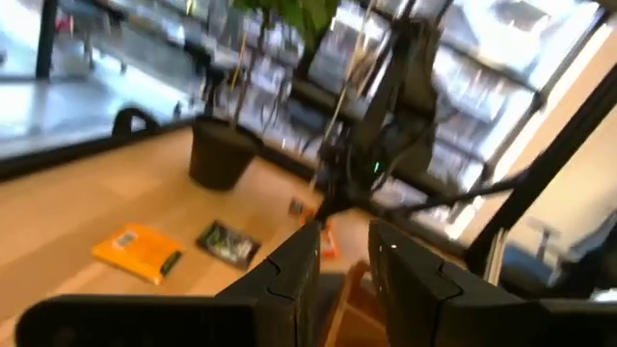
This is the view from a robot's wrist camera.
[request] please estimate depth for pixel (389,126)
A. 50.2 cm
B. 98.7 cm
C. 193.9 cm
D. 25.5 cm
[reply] A.
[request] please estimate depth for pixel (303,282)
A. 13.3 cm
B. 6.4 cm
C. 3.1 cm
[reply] B.
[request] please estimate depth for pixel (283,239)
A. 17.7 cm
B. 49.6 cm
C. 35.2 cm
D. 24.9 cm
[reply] B.
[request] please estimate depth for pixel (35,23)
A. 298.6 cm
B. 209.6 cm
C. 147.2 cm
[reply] A.
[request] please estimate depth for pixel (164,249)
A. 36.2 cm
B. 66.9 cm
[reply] A.
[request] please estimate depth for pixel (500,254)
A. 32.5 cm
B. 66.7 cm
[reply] B.
